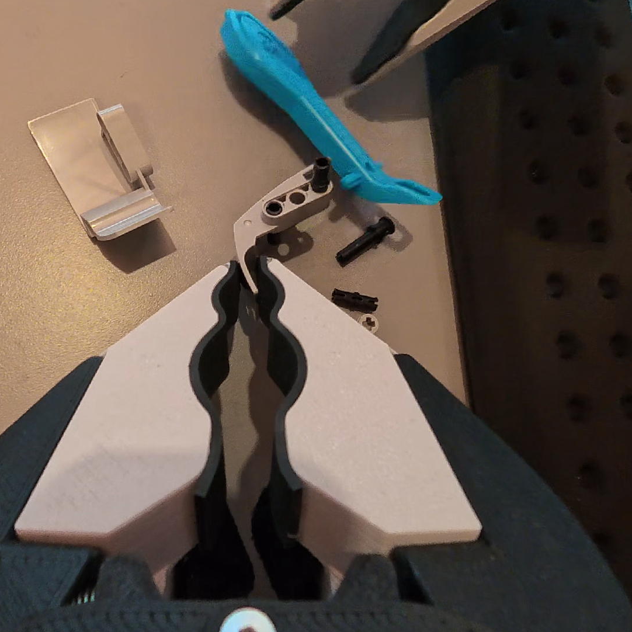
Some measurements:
how far is it the point at <517, 585> to the point at <49, 179>
[millimetres] Use a full sentence. Answer: The actual distance between the point at <517, 585> and the point at <49, 179> is close to 158 mm.
With the point at <447, 465> as zero, what's the depth of the point at <611, 490>? [millimetres] Use a full sentence. Answer: Along the depth axis, the point at <611, 490> lies beyond the point at <447, 465> by 96 mm.
Looking at this photo, what's the depth of the point at <517, 585>? [millimetres] Use a full sentence. Answer: The distance between the lens and the point at <517, 585> is 62 mm.
The point at <528, 363> and the point at <49, 179>: which of them is farther from the lens? Use a full sentence. Answer: In terms of distance to the camera, between the point at <528, 363> and the point at <49, 179> the larger belongs to the point at <528, 363>.
What's the z-distance of the point at <460, 195> from the camera? [millimetres] Use a full sentence. Answer: Seen from the camera, the point at <460, 195> lies at a depth of 188 mm.
